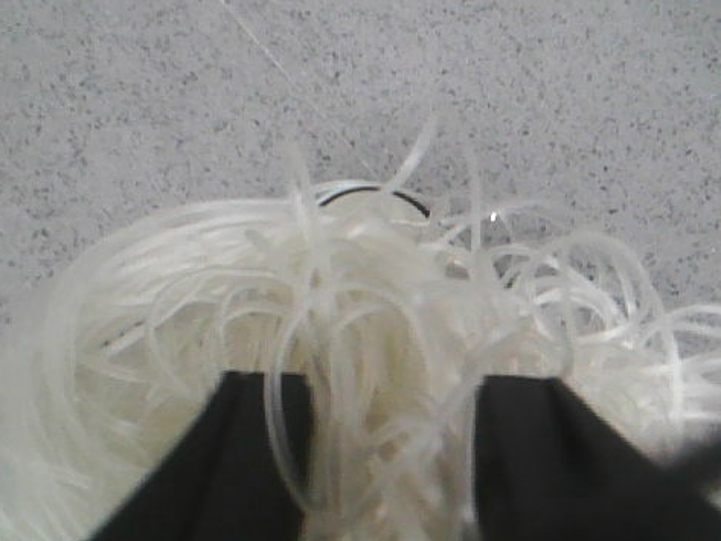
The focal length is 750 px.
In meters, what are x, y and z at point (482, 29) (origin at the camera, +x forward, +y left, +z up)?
(0.293, -0.048, 0.095)

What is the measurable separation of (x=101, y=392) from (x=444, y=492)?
78 mm

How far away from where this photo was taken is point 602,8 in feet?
0.996

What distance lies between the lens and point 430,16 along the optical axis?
294 mm

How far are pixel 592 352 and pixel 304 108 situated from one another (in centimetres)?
13.7

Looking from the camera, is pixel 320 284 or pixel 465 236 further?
pixel 465 236

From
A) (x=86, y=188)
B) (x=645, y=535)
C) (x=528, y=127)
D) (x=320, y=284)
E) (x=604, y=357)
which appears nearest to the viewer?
(x=645, y=535)

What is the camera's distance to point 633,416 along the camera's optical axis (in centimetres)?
18.5

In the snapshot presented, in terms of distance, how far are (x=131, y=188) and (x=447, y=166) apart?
0.108 m

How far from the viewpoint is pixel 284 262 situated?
0.528 feet

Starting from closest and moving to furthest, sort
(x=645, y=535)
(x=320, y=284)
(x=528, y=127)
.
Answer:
(x=645, y=535) → (x=320, y=284) → (x=528, y=127)

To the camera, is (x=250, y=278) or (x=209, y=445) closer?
(x=209, y=445)

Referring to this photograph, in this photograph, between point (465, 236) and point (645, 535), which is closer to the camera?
point (645, 535)

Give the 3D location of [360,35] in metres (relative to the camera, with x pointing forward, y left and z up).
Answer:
(0.287, 0.000, 0.090)

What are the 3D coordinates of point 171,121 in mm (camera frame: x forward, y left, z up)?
(265, 66, 52)

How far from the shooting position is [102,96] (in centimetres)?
26.6

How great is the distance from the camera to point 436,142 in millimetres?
270

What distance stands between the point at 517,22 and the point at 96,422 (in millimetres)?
224

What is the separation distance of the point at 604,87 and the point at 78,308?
0.211m

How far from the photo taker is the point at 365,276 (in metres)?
0.152

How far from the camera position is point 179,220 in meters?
0.196

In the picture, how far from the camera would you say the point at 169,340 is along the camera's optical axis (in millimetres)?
159

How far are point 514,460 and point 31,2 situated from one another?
265 millimetres
